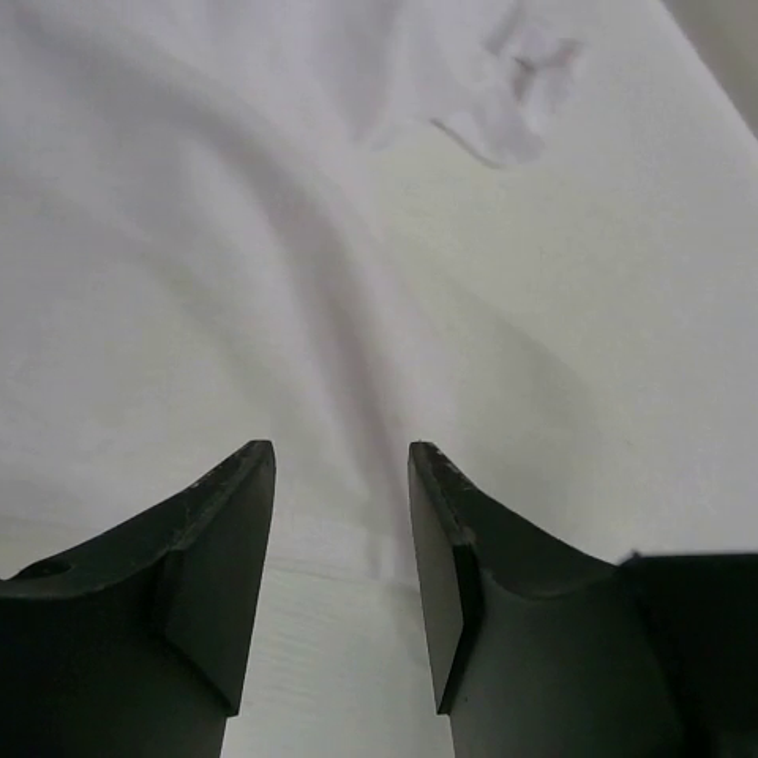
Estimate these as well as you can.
What is the remaining forward travel for the fingers to reach the white cloth seen at <128, 277>?
9.9cm
Is the robot's tool lined up with the white cloth seen at <128, 277>, allowing 4cm of error?
No
